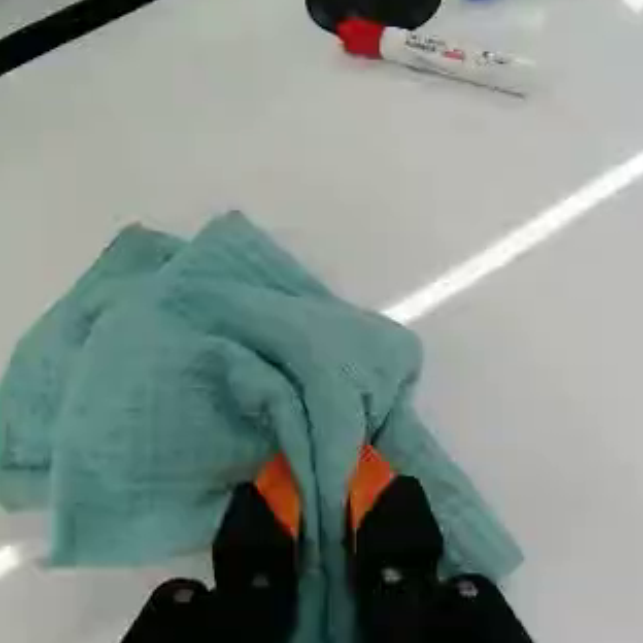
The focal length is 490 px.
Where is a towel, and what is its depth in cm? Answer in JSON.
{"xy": [198, 357], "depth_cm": 18.4}
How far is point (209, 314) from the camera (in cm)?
18.8
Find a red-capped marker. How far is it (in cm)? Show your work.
Pixel: (423, 52)
Endpoints: (336, 30), (528, 78)
Span in pixels = sqrt((528 - 336)^2 + (78 - 30)^2) = 198 px
Physical span: about 11.8 cm
Depth = focal length * physical span / span in pixels = 490 * 11.8 / 198 = 29.2 cm
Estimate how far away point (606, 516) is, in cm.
19.8
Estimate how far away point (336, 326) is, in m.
0.186
